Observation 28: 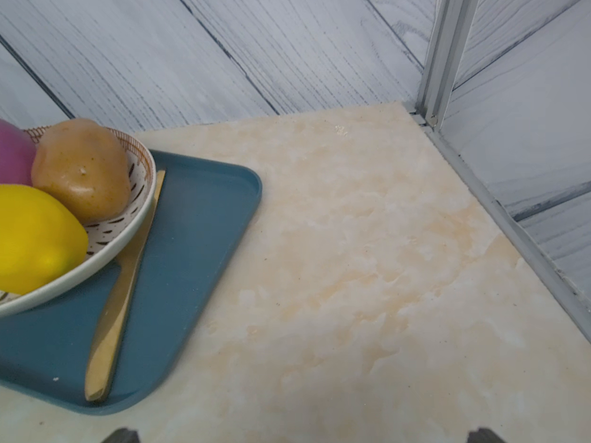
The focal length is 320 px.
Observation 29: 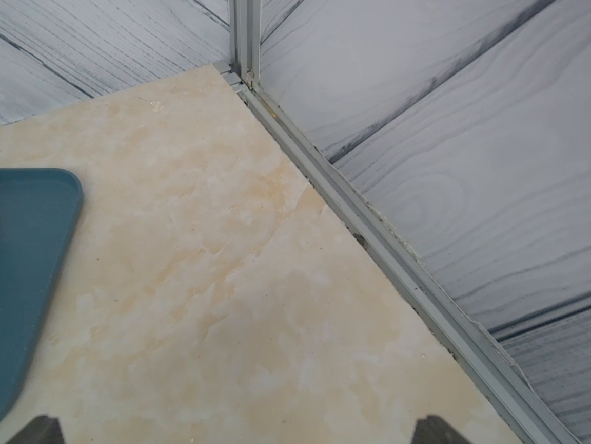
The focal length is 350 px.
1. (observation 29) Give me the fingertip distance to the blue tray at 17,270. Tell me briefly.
260 mm in a straight line.
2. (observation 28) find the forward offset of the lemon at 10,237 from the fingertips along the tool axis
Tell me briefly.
Around 102 mm to go.
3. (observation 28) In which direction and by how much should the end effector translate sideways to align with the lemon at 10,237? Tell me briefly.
Around 175 mm to the left.
